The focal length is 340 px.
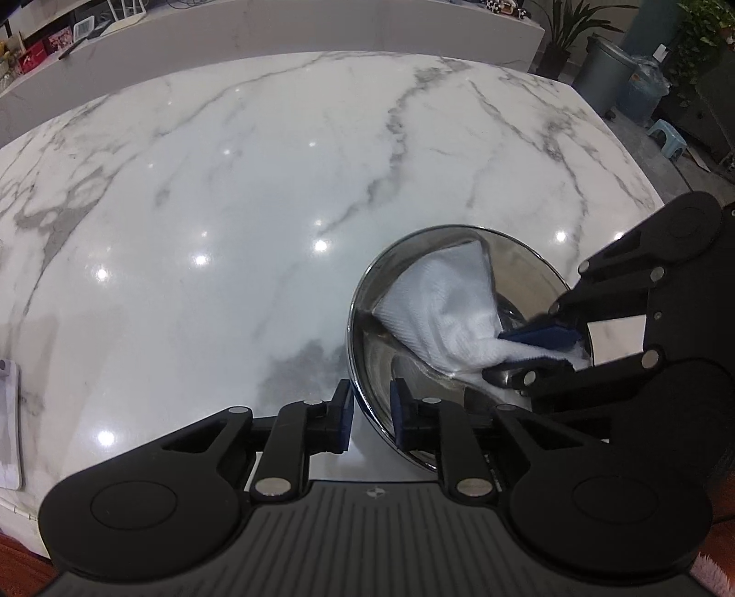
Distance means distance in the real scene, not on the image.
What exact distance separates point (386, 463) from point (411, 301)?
0.327 ft

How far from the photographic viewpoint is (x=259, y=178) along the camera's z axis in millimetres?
276

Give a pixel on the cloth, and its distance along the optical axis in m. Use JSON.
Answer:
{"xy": [440, 299], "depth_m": 0.181}

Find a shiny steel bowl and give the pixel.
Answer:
(524,256)

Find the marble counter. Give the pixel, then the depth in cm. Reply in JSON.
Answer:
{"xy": [229, 183], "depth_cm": 27.0}

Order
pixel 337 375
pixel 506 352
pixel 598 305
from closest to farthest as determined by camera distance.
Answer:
1. pixel 598 305
2. pixel 506 352
3. pixel 337 375

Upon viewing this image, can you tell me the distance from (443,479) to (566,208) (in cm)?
34.3

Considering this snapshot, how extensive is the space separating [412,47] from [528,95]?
41.63 inches

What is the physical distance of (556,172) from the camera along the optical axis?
338 mm

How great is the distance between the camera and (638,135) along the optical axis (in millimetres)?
1432

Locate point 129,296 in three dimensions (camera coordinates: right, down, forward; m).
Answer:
(-0.188, -0.008, 0.215)

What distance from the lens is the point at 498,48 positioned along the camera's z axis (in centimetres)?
116.3

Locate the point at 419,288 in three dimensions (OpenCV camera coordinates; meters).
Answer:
(0.024, -0.010, 0.181)

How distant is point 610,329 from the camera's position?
256mm

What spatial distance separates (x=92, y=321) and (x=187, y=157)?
18.2cm

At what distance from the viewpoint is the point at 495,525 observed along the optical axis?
4.9 cm

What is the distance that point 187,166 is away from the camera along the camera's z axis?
276 millimetres

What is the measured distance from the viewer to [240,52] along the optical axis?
1018mm

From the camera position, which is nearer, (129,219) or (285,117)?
(129,219)

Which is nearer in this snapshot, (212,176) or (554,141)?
(212,176)
